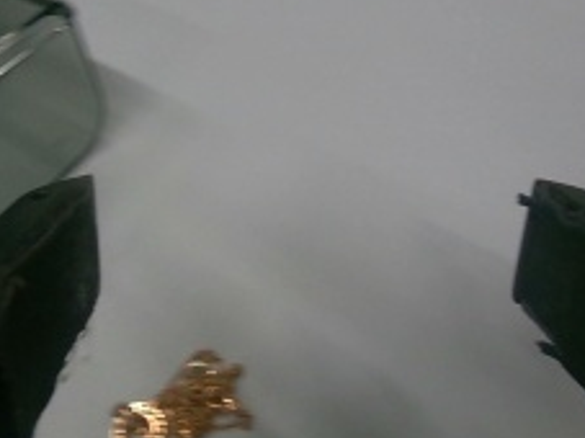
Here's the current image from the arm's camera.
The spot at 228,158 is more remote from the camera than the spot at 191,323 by 3.3 cm.
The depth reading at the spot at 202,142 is 18.3 cm.
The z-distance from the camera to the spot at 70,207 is 8.1 cm.
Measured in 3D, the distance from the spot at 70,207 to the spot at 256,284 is 7.6 cm.
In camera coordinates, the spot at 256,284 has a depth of 15.2 cm.
